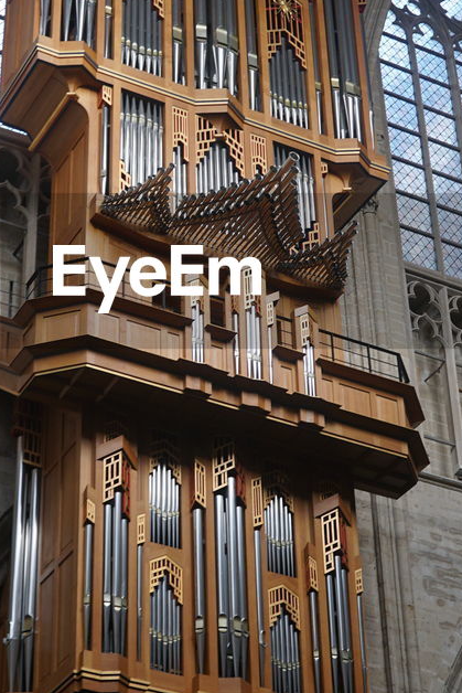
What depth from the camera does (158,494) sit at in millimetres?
13422

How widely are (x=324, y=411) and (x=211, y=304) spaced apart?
55.0 inches

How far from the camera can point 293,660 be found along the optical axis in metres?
13.4

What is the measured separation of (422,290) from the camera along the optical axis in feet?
61.2

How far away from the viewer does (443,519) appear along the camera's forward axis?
54.5 feet

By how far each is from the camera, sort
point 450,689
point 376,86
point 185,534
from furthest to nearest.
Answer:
point 376,86
point 450,689
point 185,534

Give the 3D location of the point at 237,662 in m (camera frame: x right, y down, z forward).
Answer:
(0.05, 2.37, 12.87)

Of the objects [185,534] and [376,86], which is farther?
[376,86]

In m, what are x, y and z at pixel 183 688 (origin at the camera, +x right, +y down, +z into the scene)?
(-0.35, 2.51, 12.59)

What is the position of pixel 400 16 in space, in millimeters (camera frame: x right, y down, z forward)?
(2163, -4205, 21508)

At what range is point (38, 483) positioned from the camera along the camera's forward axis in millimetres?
13696

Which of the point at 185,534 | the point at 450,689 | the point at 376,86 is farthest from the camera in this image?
the point at 376,86

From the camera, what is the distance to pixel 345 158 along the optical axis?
1636cm

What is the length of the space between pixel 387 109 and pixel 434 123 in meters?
0.65

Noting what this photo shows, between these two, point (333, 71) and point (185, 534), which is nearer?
point (185, 534)

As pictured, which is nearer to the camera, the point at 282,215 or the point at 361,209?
the point at 282,215

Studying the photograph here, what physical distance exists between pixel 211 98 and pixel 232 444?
357cm

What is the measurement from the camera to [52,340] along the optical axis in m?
13.2

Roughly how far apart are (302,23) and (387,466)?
523 centimetres

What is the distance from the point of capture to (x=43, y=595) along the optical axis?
513 inches

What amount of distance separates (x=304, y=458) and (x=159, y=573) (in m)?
1.95

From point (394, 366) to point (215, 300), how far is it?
2.98 meters

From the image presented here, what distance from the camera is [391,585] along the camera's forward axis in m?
15.7
